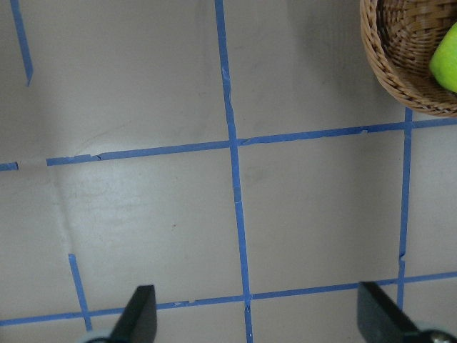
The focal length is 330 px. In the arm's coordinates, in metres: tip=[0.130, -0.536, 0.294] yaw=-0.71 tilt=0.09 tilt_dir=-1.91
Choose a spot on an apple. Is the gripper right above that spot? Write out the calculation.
Apple: at (443, 63)
Going straight down, the gripper lands at: (232, 172)
Error right in the image ≈ 0.232 m
Error up in the image ≈ 0.129 m
Image right, in the arm's axes = (cos(yaw), sin(yaw)) = (cos(-0.71), sin(-0.71)) = (0.758, -0.652)
Image up, in the arm's axes = (-sin(yaw), cos(yaw)) = (0.652, 0.758)
Move = error right * image right + error up * image up = 0.232 * (0.758, -0.652) + 0.129 * (0.652, 0.758) = (0.260, -0.053) m
New position = tip + move = (0.130, -0.536) + (0.260, -0.053) = (0.390, -0.589) m
Distance to move = sqrt(0.260^2 + (-0.053)^2) = 0.265 m
Lined up (within 0.02 m)? 0.265 >= 0.02, so no
